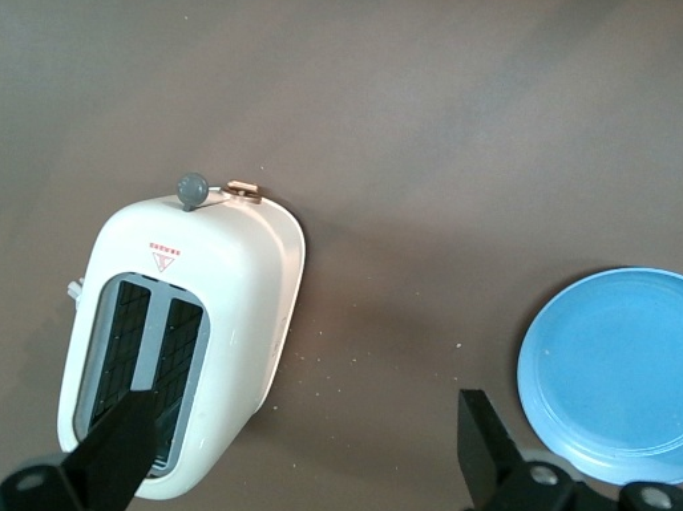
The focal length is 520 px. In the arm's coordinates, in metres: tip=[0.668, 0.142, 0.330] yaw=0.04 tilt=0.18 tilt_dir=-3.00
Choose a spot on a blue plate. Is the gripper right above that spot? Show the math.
Blue plate: at (642, 365)
Spot straight below the gripper: (394, 232)
Offset right in the picture ≈ 0.226 m
Offset up in the picture ≈ -0.120 m
Picture right, in the arm's axes = (cos(yaw), sin(yaw)) = (cos(0.04), sin(0.04)) = (0.999, 0.040)
Picture up, in the arm's axes = (-sin(yaw), cos(yaw)) = (-0.040, 0.999)
Move = offset right × picture right + offset up × picture up = 0.226 × (0.999, 0.040) + (-0.120) × (-0.040, 0.999) = (0.231, -0.111) m
New position = tip + move = (0.668, 0.142) + (0.231, -0.111) = (0.899, 0.031) m
Distance to move = √(0.231² + (-0.111)²) = 0.256 m
Lined up (within 0.02 m)? 0.256 ≥ 0.02, so no
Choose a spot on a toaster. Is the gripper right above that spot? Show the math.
Toaster: at (186, 292)
Spot straight below the gripper: (394, 232)
Offset right in the picture ≈ -0.134 m
Offset up in the picture ≈ -0.019 m
Picture right, in the arm's axes = (cos(yaw), sin(yaw)) = (cos(0.04), sin(0.04)) = (0.999, 0.040)
Picture up, in the arm's axes = (-sin(yaw), cos(yaw)) = (-0.040, 0.999)
Move = offset right × picture right + offset up × picture up = -0.134 × (0.999, 0.040) + (-0.019) × (-0.040, 0.999) = (-0.133, -0.024) m
New position = tip + move = (0.668, 0.142) + (-0.133, -0.024) = (0.535, 0.118) m
Distance to move = √((-0.133)² + (-0.024)²) = 0.135 m
Lined up (within 0.02 m)? 0.135 ≥ 0.02, so no
